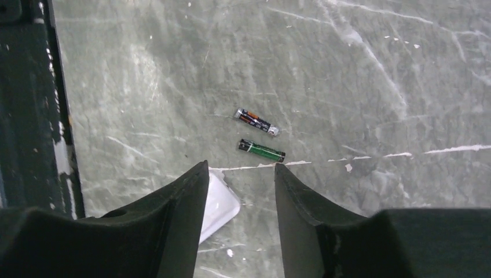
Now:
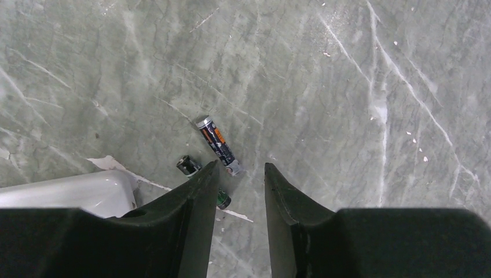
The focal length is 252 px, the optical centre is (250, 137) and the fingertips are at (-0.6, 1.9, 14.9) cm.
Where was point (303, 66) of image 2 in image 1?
[279, 43]
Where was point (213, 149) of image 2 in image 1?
[254, 125]
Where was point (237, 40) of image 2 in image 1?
[230, 54]
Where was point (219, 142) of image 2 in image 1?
[254, 118]
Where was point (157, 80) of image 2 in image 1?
[200, 104]
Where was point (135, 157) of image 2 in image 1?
[213, 157]
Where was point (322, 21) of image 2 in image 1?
[273, 9]
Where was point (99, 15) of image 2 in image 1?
[155, 89]
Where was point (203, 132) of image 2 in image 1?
[242, 118]
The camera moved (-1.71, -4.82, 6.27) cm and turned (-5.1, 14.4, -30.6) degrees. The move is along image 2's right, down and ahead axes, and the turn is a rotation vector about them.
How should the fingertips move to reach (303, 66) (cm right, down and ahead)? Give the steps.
In image 1: (279, 43)
Lens distortion: small
With the camera's turn undone = (279, 43) rotated by (5.1, -14.4, 30.6) degrees = (269, 32)
Shift in x = 269 - 303 = -34 px
Pixels from centre = 269 - 250 = 19 px
Depth = (focal length * move right - pixels from centre * move ahead) / shift = (252 * (-1.71) - 19 * 6.27) / (-34) = (-430.92 - 119.13) / (-34) = -550.05 / (-34) = 16.2 cm
Right of the camera = (x - centre x) * depth / focal length = (303 - 250) * 16.2 / 252 = 3.4 cm
Down from the camera = (y - centre y) * depth / focal length = (66 - 137) * 16.2 / 252 = -4.6 cm
From the fingertips = (right, down, depth) - fingertips = (3.4, -4.6, 16.2) - (-0.6, 1.9, 14.9) = (4.0, -6.5, 1.3) cm
Would the fingertips close on that exact spot? no
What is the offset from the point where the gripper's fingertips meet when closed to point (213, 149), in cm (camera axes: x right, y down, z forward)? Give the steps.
In image 1: (254, 125)
Lens distortion: small
With the camera's turn undone = (254, 125) rotated by (5.1, -14.4, 30.6) degrees = (204, 90)
Shift in y = 90 - 149 = -59 px
Pixels from centre = 90 - 137 = -47 px
Depth = (focal length * move down - pixels from centre * move ahead) / shift = (252 * (-4.82) - (-47) * 6.27) / (-59) = (-1214.64 - (-294.69)) / (-59) = -919.95 / (-59) = 15.6 cm
Right of the camera = (x - centre x) * depth / focal length = (213 - 250) * 15.6 / 252 = -2.3 cm
Down from the camera = (y - centre y) * depth / focal length = (149 - 137) * 15.6 / 252 = 0.7 cm
From the fingertips = (right, down, depth) - fingertips = (-2.3, 0.7, 15.6) - (-0.6, 1.9, 14.9) = (-1.7, -1.2, 0.7) cm
Would the fingertips close on that exact spot? maybe
